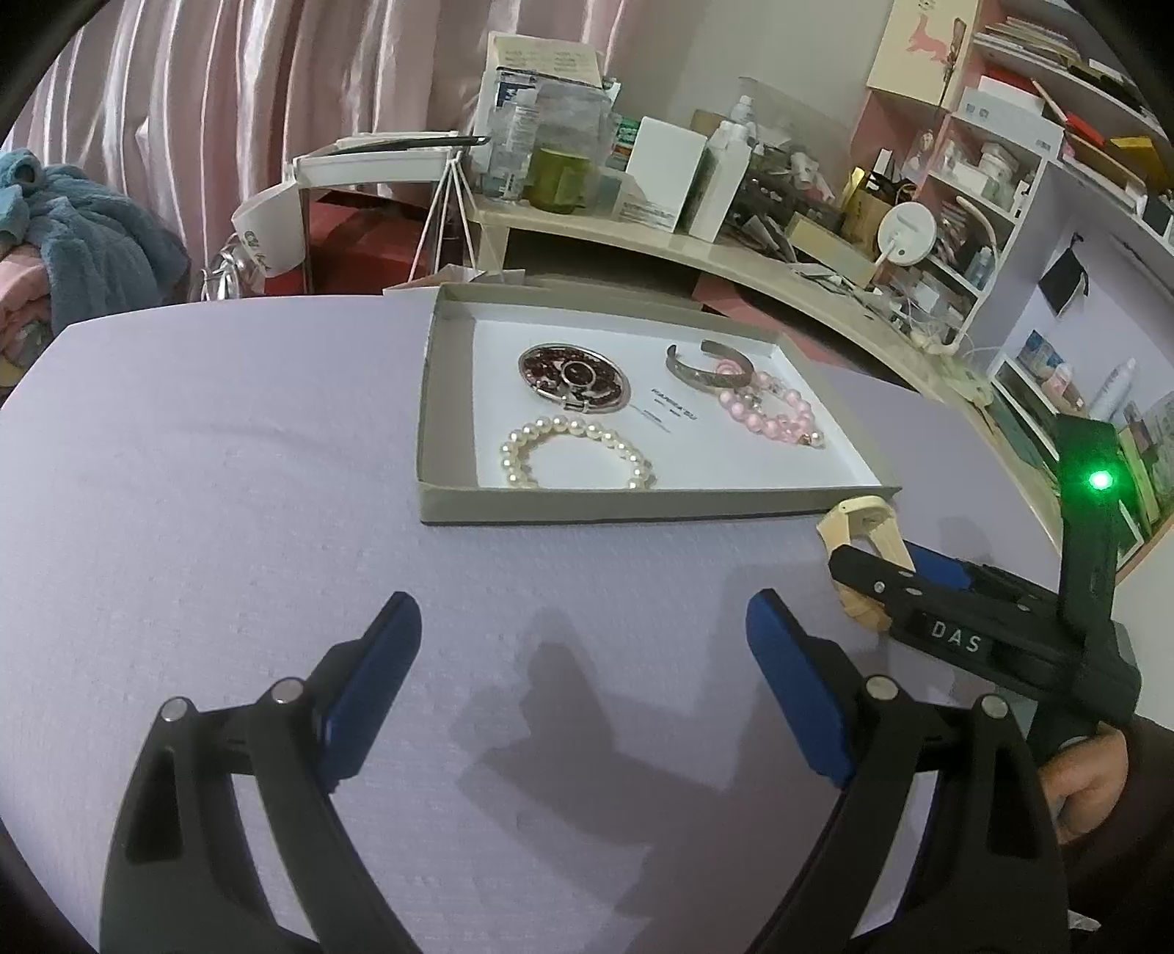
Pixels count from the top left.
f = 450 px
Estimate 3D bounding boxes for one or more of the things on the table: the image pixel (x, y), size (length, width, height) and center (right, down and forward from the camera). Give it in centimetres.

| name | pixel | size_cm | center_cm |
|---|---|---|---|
| shallow gray box | [450, 492] | [27.2, 19.3, 2.6] | [3.8, -5.3, 27.4] |

